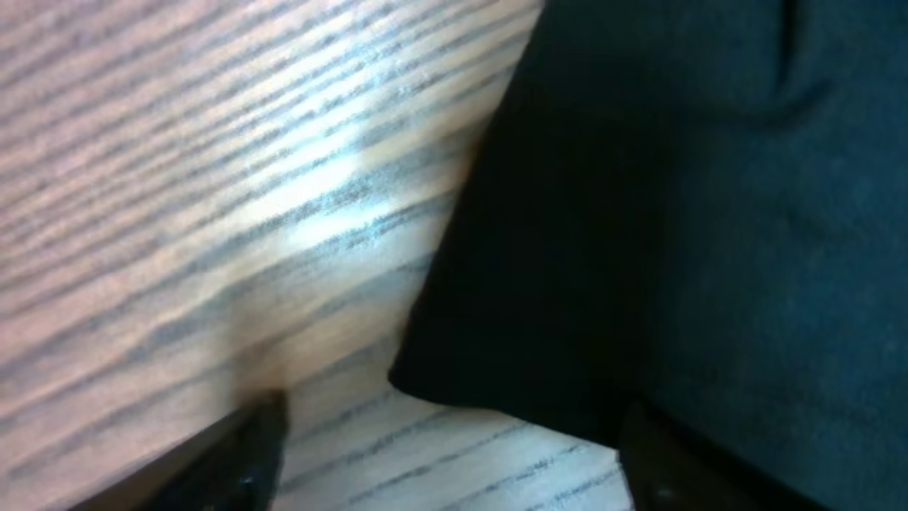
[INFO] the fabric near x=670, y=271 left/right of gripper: Right
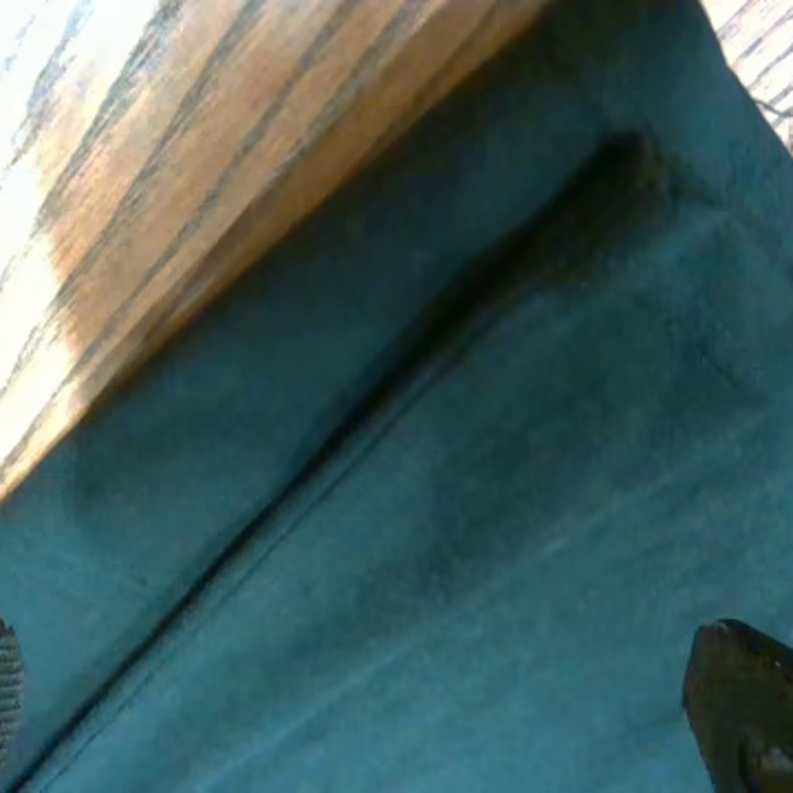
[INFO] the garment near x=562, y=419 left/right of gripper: Right
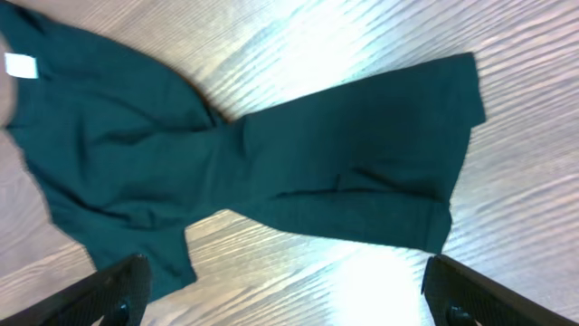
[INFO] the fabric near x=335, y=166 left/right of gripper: Right
